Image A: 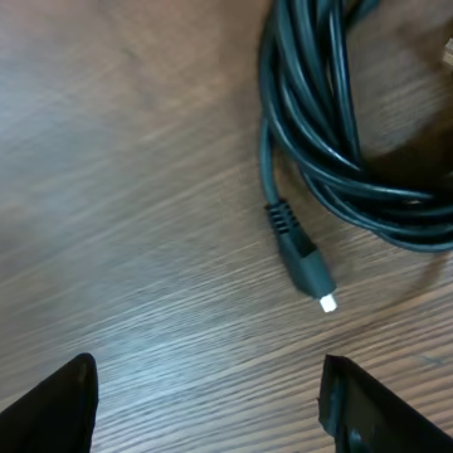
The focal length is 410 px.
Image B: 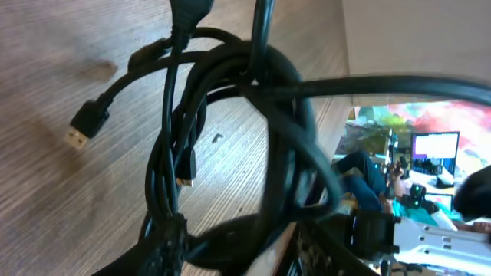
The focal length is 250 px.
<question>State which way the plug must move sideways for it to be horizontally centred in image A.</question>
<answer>Left.</answer>
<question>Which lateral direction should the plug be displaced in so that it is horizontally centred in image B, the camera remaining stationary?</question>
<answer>Right.</answer>
